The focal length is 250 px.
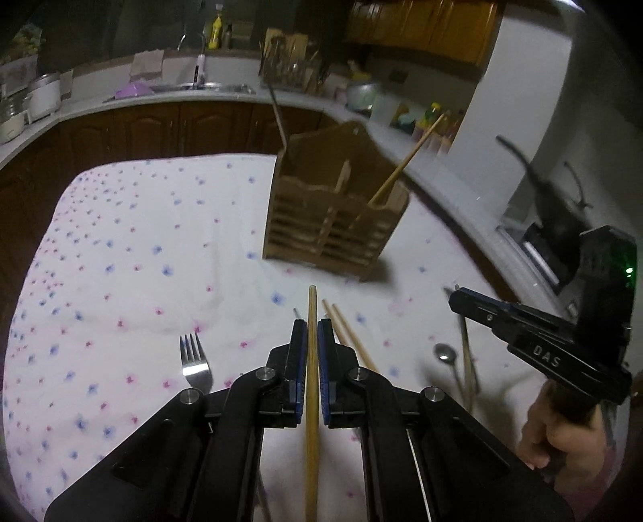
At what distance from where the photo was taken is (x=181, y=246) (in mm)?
291

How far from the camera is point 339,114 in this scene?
1009 millimetres

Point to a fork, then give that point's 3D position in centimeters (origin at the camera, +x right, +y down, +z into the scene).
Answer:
[196, 361], at (-10.4, 9.0, 19.8)

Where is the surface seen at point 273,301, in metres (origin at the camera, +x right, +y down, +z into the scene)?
(-0.041, 0.042, 0.272)

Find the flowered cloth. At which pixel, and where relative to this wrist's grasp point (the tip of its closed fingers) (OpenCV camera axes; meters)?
(133, 257), offset (-0.222, -0.043, 0.125)

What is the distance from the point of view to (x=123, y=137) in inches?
32.67

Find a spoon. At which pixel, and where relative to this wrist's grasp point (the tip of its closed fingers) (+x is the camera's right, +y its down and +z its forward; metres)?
[445, 353], offset (0.176, 0.082, 0.140)

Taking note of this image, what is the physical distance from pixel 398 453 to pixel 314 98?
1611 mm

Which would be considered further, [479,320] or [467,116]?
[467,116]

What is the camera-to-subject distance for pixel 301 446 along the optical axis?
0.559 ft

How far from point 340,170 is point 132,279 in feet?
0.931

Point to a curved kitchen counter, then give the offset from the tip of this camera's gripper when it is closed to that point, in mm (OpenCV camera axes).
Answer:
(225, 98), offset (-387, -796, 784)

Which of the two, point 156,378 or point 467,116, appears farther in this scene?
point 467,116

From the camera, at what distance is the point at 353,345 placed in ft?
0.842

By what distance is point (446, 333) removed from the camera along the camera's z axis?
11.80 inches

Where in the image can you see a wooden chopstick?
(312,299)

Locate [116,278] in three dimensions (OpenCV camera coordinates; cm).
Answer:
(-22.9, 1.7, 22.8)

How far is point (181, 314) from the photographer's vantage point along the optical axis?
0.750 ft

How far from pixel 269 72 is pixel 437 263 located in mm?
1439

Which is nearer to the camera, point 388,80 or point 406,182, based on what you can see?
point 406,182

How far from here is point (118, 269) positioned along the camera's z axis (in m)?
0.237

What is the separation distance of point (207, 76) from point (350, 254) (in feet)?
5.264

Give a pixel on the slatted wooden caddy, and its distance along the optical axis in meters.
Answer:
(334, 213), 0.263 meters
